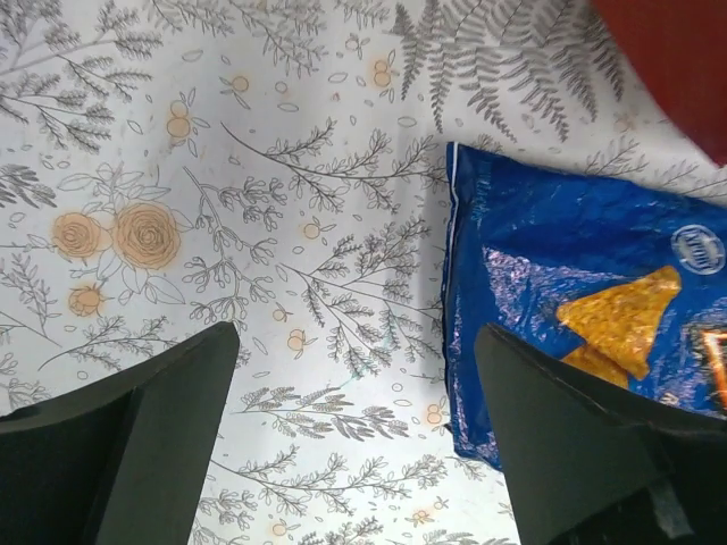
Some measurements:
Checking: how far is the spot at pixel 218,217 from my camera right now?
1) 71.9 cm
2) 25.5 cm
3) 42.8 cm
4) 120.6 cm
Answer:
2)
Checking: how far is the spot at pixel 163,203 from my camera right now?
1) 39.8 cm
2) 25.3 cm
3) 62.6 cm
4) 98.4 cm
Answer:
2)
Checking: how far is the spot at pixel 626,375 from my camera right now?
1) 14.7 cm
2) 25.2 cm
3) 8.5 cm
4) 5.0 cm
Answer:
2)
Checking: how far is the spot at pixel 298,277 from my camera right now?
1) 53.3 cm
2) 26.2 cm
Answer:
2)
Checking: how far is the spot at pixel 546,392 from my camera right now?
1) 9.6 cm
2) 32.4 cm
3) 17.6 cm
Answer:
1)
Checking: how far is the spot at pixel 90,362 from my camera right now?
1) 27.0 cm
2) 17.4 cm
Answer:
1)
